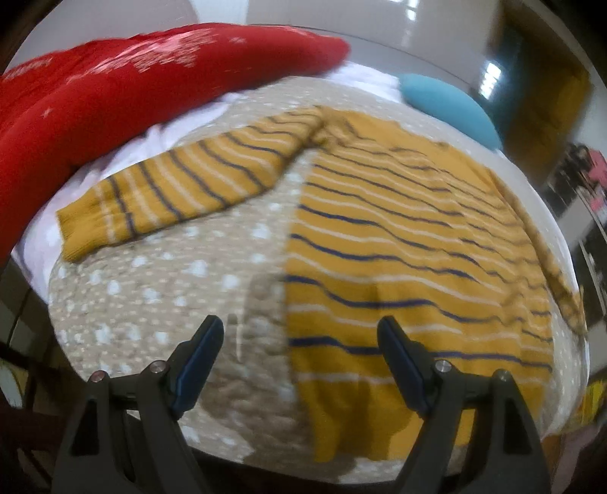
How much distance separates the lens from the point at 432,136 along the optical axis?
16.73 inches

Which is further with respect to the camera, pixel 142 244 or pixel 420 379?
pixel 142 244

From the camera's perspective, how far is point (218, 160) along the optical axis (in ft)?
0.792

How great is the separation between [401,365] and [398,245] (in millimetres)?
142

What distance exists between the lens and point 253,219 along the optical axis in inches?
7.96

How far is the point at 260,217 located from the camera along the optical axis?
20.5cm

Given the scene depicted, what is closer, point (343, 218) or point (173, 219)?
point (173, 219)

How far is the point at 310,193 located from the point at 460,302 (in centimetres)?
17.4

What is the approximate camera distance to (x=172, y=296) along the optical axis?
14.3cm

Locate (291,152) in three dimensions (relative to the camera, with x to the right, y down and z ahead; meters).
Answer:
(-0.009, -0.116, 0.250)

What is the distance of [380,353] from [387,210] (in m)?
0.153

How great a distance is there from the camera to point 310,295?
14.8 centimetres

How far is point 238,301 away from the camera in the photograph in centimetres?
15.1

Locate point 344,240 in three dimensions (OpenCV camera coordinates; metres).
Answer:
(0.037, -0.012, 0.193)

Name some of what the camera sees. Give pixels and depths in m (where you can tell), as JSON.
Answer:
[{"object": "dotted beige bedspread", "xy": [159, 289], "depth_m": 0.144}, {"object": "teal pillow", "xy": [452, 106], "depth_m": 0.547}, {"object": "mustard-yellow sweater", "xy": [410, 243], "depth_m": 0.206}, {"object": "red quilt", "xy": [94, 95]}]

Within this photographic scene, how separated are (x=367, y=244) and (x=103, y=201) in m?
0.264

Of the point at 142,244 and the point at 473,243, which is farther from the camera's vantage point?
the point at 473,243

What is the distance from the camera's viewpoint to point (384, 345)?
9.7 cm
